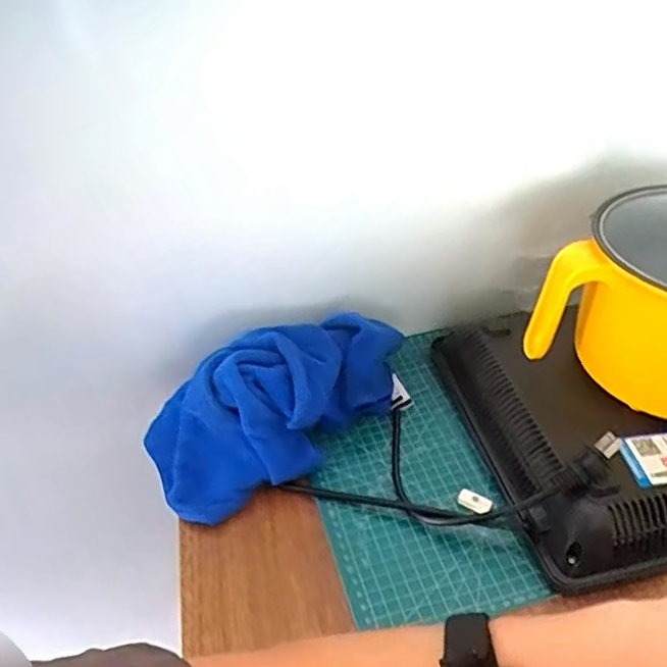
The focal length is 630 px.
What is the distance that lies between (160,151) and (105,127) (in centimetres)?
5.6

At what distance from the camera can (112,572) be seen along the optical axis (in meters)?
0.797

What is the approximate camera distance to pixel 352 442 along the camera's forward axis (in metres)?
0.547

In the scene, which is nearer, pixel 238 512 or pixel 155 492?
pixel 238 512

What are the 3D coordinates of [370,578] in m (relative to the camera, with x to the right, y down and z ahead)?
(0.027, 0.179, 0.456)

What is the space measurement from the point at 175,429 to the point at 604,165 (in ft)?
1.479

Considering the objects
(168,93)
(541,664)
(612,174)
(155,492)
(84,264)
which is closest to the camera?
(168,93)

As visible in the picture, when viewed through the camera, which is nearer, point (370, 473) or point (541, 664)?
point (541, 664)

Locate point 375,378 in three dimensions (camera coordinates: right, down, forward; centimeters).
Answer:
(3.9, 4.1, 57.1)

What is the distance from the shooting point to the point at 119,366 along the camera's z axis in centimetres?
58.9

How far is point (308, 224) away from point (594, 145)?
282mm

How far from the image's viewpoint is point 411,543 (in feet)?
1.557

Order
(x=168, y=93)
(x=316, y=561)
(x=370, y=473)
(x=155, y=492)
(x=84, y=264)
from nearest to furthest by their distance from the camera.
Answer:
(x=168, y=93), (x=84, y=264), (x=316, y=561), (x=370, y=473), (x=155, y=492)

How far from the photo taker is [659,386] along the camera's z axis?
48.0 centimetres

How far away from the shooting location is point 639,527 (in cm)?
43.7

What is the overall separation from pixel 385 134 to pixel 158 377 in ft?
1.087

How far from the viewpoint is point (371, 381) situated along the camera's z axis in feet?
1.856

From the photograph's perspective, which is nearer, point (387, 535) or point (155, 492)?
point (387, 535)

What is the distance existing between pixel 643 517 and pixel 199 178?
1.222 feet

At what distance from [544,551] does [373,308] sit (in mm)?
273

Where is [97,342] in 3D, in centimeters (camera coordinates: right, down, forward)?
(-20.7, 0.8, 54.9)

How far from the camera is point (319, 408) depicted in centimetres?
51.7

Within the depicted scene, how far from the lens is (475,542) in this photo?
47.2 cm
